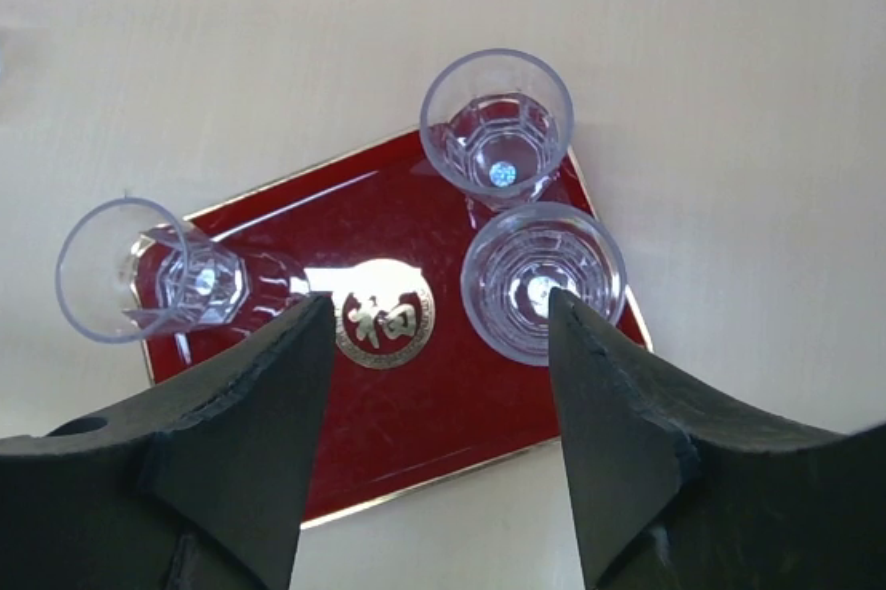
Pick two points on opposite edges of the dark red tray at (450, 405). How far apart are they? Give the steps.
Actual span ≈ 16.9 cm
Edge pixels: (319, 166), (439, 476)
Span in pixels = √((439 - 319)² + (476 - 166)²) = 332 px
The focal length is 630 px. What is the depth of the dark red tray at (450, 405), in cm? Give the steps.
Depth = focal length × actual span / span in pixels = 630 × 16.9 / 332 = 32.1 cm
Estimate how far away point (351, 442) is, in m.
0.313
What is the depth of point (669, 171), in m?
0.320
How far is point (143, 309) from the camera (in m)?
0.325
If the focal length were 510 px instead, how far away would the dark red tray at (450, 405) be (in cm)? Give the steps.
Depth = focal length × actual span / span in pixels = 510 × 16.9 / 332 = 26.0 cm
